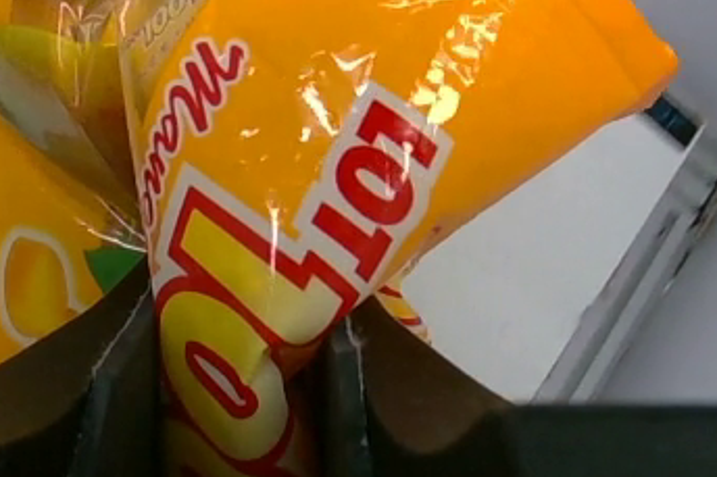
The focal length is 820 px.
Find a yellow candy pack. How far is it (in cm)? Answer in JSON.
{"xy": [349, 73], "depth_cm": 10.5}
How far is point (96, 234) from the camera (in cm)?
15.3
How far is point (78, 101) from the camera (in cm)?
14.0
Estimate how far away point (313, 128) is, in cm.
10.4
